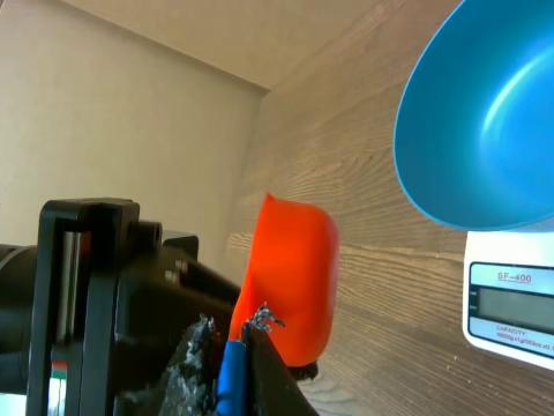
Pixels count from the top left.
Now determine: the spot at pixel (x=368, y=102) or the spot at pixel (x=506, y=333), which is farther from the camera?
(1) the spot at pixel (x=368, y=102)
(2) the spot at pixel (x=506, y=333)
(1) the spot at pixel (x=368, y=102)
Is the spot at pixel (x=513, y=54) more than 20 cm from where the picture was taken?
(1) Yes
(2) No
(1) Yes
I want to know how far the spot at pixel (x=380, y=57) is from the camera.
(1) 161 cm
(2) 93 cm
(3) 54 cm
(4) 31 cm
(3) 54 cm
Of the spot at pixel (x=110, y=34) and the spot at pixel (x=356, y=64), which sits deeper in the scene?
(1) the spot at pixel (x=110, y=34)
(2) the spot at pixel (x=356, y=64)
(1) the spot at pixel (x=110, y=34)
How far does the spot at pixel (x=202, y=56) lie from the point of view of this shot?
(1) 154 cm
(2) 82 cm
(2) 82 cm
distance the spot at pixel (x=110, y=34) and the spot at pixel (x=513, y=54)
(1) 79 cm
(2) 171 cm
(1) 79 cm
